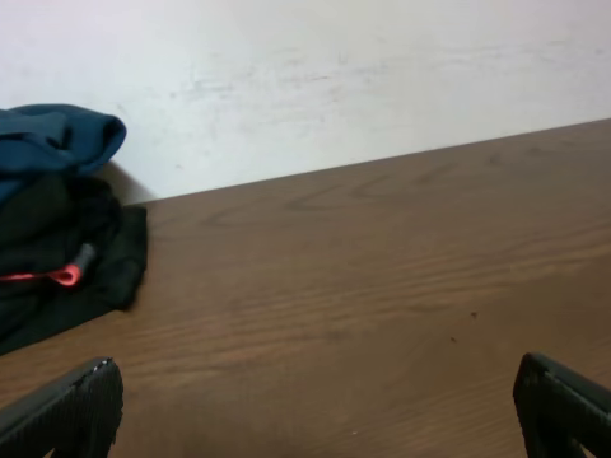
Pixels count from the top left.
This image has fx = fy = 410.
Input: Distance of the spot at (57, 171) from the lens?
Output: 0.359 m, roughly.
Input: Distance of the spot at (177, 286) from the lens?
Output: 0.417 m, roughly.
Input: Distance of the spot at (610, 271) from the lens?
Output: 0.394 m, roughly.
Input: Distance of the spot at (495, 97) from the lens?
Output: 0.695 m, roughly.
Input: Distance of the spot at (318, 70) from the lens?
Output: 0.584 m, roughly.
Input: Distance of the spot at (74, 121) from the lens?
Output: 0.417 m, roughly.
